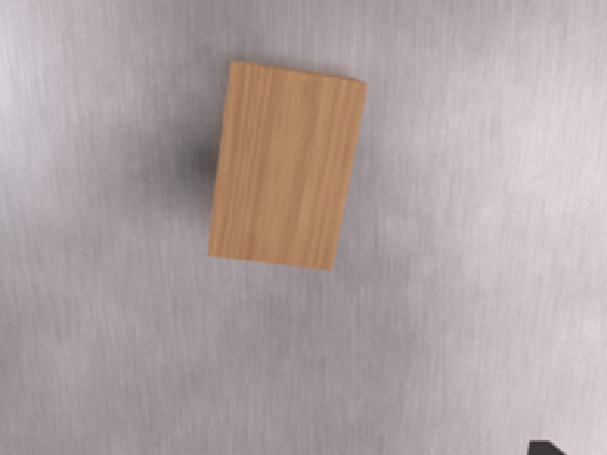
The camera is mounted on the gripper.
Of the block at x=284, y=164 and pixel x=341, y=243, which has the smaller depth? the block at x=284, y=164
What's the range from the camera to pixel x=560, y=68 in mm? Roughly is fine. approximately 239 millimetres
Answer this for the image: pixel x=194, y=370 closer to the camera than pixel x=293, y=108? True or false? false
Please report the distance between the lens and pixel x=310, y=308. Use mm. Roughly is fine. approximately 252 millimetres
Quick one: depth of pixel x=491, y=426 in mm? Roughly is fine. approximately 276 millimetres
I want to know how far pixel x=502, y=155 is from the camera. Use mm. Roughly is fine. approximately 245 millimetres
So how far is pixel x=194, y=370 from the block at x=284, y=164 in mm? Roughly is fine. approximately 91 millimetres
